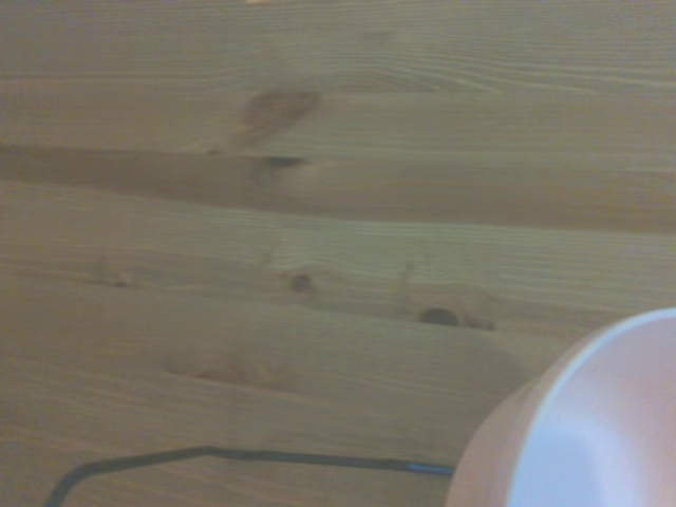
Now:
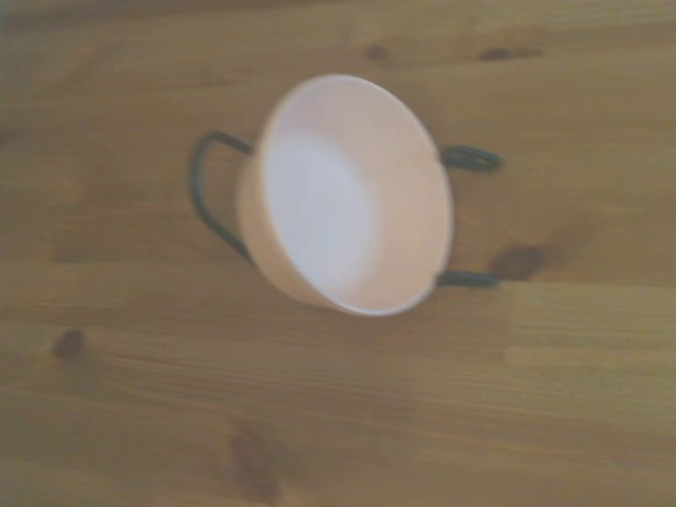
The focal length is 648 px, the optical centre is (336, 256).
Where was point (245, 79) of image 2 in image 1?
[135, 273]
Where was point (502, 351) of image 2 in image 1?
out of view
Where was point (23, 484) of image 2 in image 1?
out of view
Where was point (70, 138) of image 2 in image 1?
out of view
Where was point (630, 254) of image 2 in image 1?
out of view
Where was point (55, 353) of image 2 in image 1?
out of view
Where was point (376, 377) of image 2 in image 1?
out of view
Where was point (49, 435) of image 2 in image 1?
out of view
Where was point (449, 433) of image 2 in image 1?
out of view
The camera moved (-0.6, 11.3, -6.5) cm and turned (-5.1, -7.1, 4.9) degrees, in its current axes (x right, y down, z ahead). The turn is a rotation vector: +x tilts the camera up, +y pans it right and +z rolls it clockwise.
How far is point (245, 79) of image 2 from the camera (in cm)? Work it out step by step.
Match in image 1: (135, 273)
Lens distortion: small
Corrected for the turn = (135, 273) rotated by (5.1, 7.1, -4.9) degrees = (220, 229)
Shift in y = 229 - 79 = 150 px
Pixels from centre = 229 - 256 = -27 px
Depth = (focal length · move down - pixels from centre · move ahead) / shift = (648 · 11.3 - (-27) · (-6.5)) / 150 = (7322.4 - 175.5) / 150 = 7146.9 / 150 = 47.6 cm
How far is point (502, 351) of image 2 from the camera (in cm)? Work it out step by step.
Match in image 1: out of view, so can't triangulate
Estimated depth ≈ 35.6 cm
